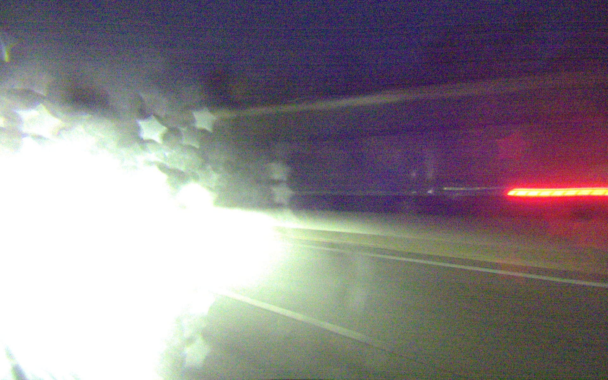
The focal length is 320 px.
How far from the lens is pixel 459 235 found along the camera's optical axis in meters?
7.20

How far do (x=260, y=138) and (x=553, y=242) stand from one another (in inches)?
906

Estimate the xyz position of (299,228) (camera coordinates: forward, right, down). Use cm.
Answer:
(1022, 0, 125)

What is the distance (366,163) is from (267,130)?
890 cm

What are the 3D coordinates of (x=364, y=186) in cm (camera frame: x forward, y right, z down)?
(2667, 554, -18)

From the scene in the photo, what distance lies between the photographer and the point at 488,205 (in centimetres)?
837

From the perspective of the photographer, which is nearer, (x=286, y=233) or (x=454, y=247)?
(x=454, y=247)

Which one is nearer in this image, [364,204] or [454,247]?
[454,247]

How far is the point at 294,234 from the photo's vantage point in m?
10.3

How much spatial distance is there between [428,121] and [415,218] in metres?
14.8

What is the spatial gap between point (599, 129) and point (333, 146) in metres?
17.6

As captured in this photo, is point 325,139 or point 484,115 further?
point 325,139

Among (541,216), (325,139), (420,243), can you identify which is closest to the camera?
(541,216)

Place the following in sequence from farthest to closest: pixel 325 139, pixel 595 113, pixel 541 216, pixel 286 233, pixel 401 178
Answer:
pixel 325 139 > pixel 401 178 > pixel 595 113 > pixel 286 233 > pixel 541 216

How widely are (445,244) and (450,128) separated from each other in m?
18.9

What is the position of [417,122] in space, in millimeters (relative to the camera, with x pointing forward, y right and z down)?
(20839, 7774, -4247)

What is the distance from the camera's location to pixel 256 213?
38.4ft

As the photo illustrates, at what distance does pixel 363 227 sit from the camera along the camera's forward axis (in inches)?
349

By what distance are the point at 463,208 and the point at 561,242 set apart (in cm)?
259

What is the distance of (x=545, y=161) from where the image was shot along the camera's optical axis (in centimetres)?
1890

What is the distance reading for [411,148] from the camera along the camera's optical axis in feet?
79.0

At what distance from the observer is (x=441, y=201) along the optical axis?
31.5 ft

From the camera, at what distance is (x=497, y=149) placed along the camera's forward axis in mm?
20417
